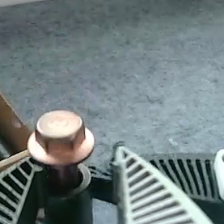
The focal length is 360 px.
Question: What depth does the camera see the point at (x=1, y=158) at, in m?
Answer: 0.289 m or so.

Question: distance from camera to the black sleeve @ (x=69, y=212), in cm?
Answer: The camera is 12.9 cm from the black sleeve @ (x=69, y=212).

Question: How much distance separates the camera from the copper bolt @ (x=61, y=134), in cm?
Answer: It's about 10.9 cm away.

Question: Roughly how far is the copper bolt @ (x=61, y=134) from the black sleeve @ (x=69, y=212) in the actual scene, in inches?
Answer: Around 1.4 in.

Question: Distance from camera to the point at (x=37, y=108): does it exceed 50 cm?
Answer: no

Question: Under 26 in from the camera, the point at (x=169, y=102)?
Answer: yes

